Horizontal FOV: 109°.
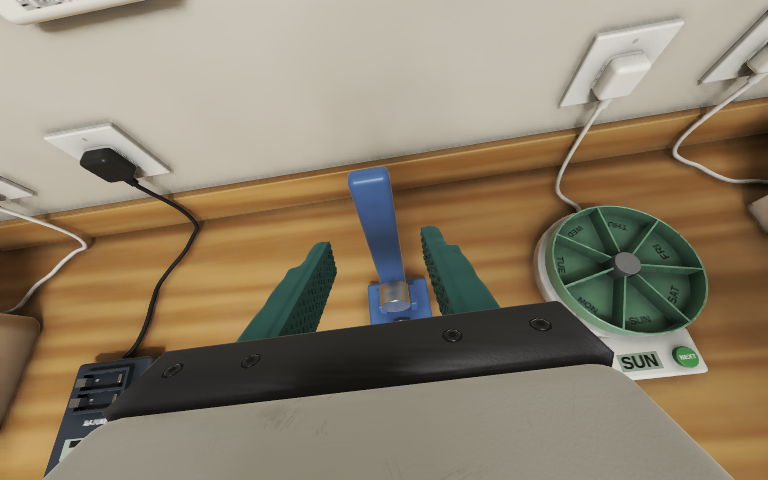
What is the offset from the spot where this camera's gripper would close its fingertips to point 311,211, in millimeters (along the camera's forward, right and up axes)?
(286, -120, 56)

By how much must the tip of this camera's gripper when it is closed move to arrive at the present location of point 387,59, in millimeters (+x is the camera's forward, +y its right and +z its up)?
(95, 8, 191)

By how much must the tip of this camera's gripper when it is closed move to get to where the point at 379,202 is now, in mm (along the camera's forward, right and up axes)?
(5, 1, 33)

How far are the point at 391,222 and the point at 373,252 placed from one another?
44 mm

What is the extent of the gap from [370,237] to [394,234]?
0.020 metres

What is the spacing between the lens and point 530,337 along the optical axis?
0.062 meters

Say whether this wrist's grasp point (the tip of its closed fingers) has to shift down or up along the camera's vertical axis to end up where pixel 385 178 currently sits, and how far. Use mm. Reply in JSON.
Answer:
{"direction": "up", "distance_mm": 46}

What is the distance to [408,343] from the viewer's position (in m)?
0.066

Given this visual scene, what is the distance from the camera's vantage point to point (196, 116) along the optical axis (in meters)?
0.317

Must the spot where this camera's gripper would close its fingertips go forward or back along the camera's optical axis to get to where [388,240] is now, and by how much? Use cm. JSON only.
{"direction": "forward", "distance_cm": 4.4}

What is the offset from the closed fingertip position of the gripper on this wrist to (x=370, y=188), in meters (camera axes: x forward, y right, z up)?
(-0.007, -0.004, 0.041)

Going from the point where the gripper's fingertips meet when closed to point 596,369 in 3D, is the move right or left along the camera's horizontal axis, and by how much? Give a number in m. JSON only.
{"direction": "right", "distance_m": 0.044}

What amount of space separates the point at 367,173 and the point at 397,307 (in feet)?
0.541

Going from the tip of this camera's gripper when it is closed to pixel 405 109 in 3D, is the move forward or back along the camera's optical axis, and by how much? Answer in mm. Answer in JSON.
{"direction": "forward", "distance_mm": 152}

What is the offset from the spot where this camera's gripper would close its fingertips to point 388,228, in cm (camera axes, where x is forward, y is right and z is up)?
(3.0, 0.8, 1.6)

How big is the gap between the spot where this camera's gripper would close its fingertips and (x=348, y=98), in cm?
21.7

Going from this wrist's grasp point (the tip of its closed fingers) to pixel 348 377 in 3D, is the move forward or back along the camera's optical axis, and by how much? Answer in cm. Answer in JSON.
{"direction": "back", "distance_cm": 12.6}

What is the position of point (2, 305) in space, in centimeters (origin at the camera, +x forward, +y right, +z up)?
(46.7, -64.8, -11.1)

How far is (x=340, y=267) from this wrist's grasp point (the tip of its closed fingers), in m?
0.249

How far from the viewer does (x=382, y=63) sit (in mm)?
284
